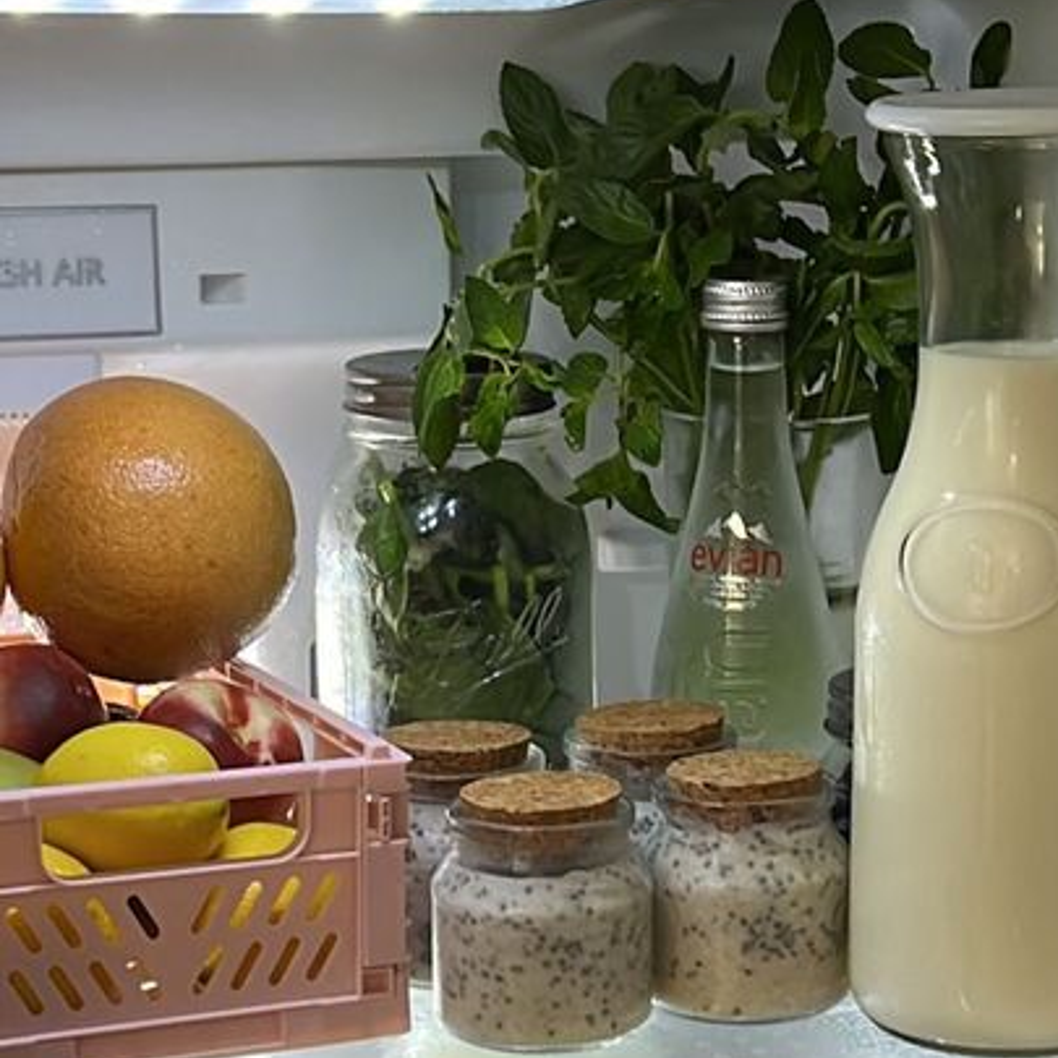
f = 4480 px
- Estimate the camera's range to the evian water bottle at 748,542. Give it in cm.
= 145.3
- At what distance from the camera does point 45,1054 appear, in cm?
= 128.0
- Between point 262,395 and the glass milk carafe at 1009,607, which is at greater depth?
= point 262,395
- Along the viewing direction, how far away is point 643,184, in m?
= 1.468
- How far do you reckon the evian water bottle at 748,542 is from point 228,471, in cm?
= 19.3
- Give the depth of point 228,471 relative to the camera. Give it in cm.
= 134.4
